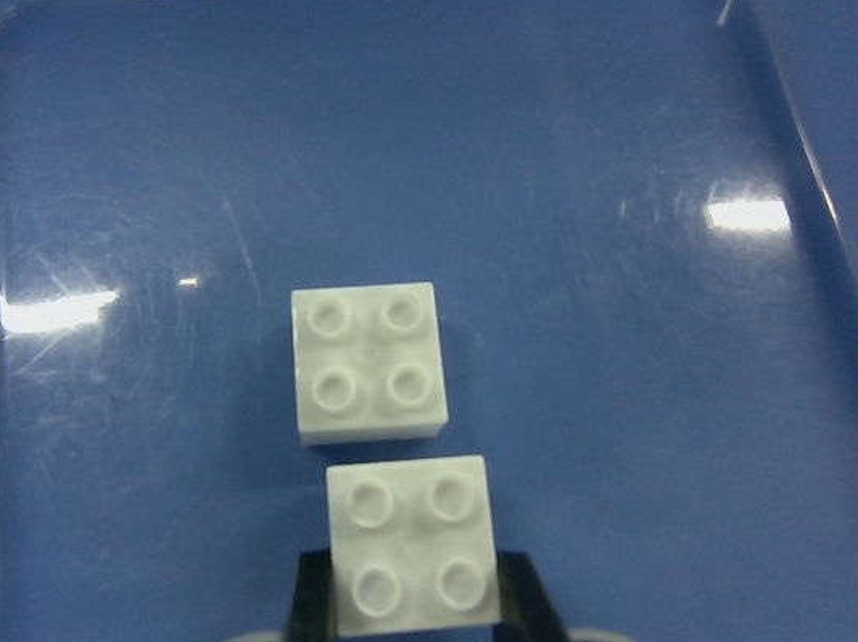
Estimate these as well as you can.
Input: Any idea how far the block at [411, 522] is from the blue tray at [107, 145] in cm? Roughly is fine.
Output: approx. 13 cm
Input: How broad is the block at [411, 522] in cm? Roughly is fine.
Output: approx. 3 cm
